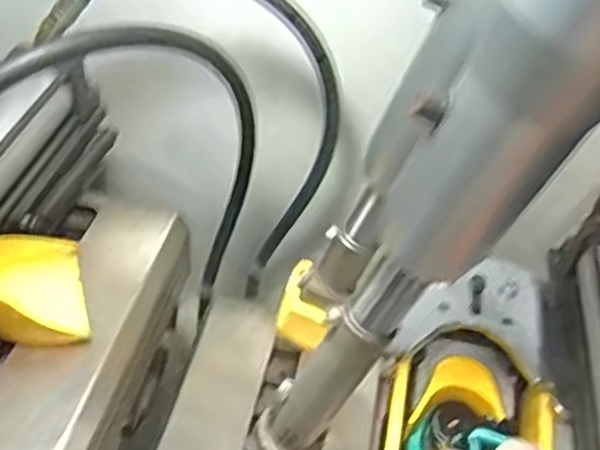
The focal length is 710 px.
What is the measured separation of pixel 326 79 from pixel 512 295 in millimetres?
305

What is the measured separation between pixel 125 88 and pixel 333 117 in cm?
24.1

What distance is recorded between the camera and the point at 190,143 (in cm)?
82.8

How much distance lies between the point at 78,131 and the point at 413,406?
16.63 inches

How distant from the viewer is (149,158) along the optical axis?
82.8 cm

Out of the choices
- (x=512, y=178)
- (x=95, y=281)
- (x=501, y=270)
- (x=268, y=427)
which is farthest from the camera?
(x=501, y=270)

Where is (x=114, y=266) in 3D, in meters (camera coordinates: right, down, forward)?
(-0.161, 0.036, 0.611)

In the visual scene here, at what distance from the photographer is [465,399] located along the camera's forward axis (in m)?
0.717

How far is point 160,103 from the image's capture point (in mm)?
795

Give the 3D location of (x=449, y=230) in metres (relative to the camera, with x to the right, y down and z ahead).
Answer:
(0.071, 0.003, 0.342)

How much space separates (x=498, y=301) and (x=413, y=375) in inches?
4.88

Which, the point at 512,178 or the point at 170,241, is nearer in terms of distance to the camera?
the point at 512,178

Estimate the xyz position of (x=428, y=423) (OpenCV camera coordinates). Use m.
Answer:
(0.123, 0.192, 0.697)

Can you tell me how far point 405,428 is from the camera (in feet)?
2.233

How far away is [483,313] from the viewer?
735mm

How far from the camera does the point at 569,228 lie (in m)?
0.783

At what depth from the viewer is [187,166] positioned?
2.746ft

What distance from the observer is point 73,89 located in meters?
0.668

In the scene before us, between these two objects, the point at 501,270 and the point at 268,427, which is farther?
the point at 501,270

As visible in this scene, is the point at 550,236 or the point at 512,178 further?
the point at 550,236

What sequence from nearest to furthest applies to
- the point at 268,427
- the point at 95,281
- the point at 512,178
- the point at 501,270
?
1. the point at 512,178
2. the point at 268,427
3. the point at 95,281
4. the point at 501,270

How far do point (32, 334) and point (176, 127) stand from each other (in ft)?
1.158

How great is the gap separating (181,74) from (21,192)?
24.9 centimetres
